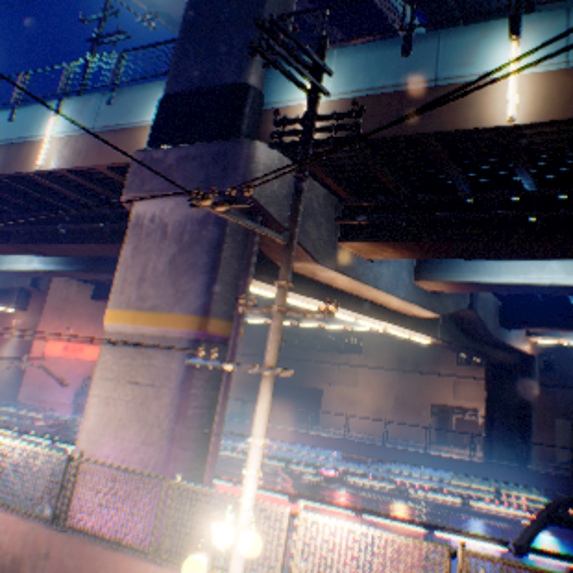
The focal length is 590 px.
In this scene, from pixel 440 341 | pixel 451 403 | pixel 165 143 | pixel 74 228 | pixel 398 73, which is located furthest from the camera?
pixel 451 403

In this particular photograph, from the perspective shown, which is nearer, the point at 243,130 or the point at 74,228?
the point at 243,130

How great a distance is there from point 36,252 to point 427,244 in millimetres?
18618

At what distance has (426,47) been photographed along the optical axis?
12365 mm

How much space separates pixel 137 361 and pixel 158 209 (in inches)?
142

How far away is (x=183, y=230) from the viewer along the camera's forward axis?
1446 cm

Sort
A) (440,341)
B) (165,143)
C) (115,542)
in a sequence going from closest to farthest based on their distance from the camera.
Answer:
(115,542), (165,143), (440,341)

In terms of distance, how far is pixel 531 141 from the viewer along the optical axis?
11.9 meters

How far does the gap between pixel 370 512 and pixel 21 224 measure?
17773 mm

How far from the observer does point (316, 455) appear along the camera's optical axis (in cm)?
2792

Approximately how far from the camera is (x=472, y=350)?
31.0 metres

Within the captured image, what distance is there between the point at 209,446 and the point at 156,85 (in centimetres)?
1019

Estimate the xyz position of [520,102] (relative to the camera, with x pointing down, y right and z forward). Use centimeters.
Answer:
(-368, 468, 1089)

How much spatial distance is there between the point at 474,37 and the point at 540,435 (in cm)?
4324

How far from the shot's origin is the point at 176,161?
15.0 m

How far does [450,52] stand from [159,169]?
7.77m

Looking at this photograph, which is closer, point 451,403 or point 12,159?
point 12,159

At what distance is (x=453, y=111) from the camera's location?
11717 millimetres

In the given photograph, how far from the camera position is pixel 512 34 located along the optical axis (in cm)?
1116

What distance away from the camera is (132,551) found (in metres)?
11.4

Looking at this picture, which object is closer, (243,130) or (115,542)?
(115,542)

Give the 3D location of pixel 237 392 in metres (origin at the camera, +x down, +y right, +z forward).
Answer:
(10.41, -4.58, 66.24)

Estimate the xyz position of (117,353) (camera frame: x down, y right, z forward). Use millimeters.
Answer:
(1379, -3770, 14898)
